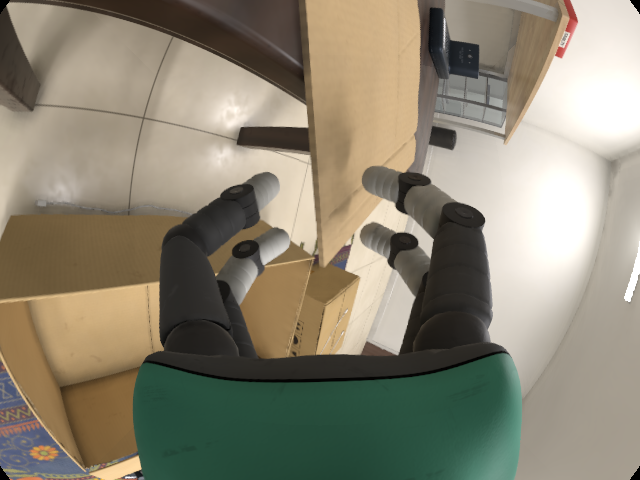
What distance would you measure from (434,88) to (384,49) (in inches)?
10.85

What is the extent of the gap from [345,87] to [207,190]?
525mm

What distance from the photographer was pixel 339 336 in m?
1.139

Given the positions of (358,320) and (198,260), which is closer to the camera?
(198,260)

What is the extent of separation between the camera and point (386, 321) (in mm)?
3046

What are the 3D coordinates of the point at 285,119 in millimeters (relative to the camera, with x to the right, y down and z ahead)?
(-109, -382, 676)

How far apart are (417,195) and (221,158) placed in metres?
0.571

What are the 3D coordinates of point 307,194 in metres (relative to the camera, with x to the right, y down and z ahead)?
(-0.049, -0.178, 0.911)

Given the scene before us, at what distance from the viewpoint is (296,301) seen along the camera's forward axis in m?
0.611

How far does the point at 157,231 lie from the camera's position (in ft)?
1.135

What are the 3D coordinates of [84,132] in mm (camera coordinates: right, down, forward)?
(-432, -197, 244)

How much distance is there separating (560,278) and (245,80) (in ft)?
11.391

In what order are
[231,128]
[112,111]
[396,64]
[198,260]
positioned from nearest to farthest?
[198,260], [396,64], [112,111], [231,128]

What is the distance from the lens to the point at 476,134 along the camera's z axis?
2.246 metres

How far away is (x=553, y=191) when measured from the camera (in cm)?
177.6

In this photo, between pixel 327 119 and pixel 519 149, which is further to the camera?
pixel 519 149

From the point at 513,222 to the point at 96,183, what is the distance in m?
3.252

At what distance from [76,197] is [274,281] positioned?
0.541 meters

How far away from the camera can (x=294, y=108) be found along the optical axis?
0.688 meters

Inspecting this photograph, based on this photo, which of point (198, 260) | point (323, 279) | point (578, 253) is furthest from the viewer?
point (578, 253)

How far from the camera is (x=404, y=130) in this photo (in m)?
0.223

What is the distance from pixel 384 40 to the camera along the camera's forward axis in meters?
0.130

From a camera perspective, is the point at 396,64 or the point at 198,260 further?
the point at 396,64
